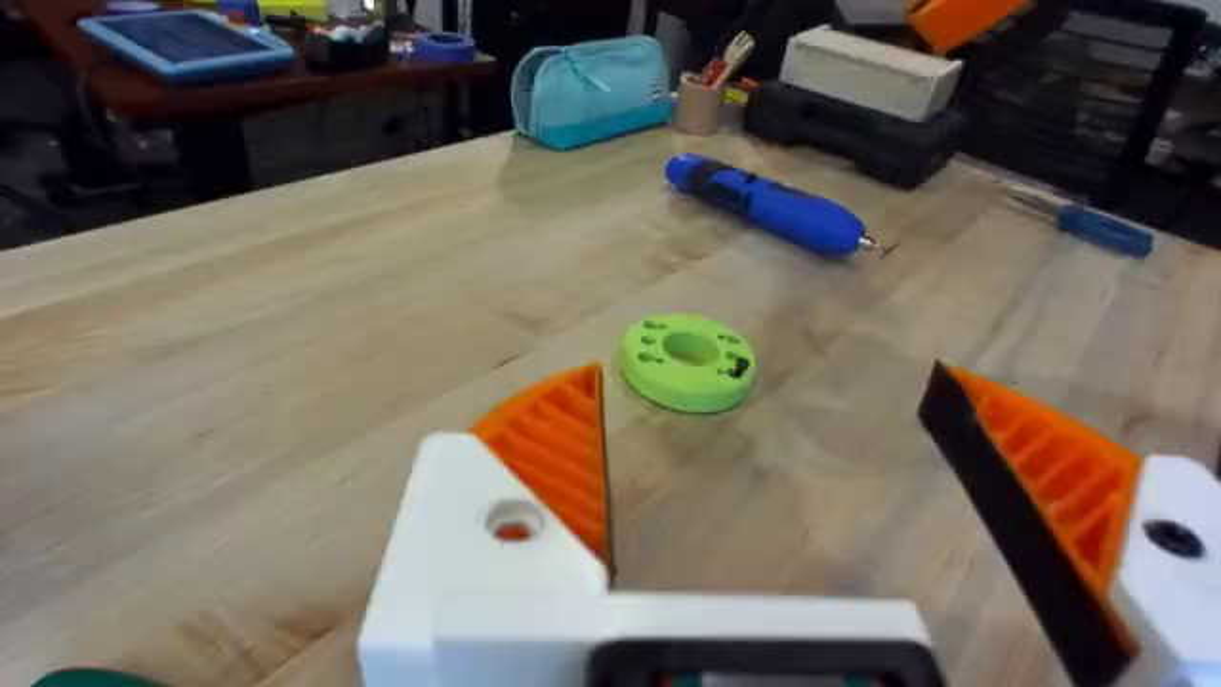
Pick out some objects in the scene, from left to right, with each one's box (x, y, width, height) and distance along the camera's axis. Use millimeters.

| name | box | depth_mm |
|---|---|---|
| blue tablet | [76, 10, 220, 74] | 1068 |
| blue tape roll | [412, 32, 63, 31] | 1343 |
| teal pencil case | [511, 36, 162, 113] | 782 |
| green ring | [618, 313, 139, 101] | 446 |
| blue electric screwdriver | [666, 153, 217, 105] | 628 |
| beige cup | [673, 73, 52, 62] | 867 |
| black plastic case | [744, 80, 221, 109] | 810 |
| white box | [780, 25, 182, 97] | 824 |
| blue screwdriver | [1005, 187, 147, 71] | 761 |

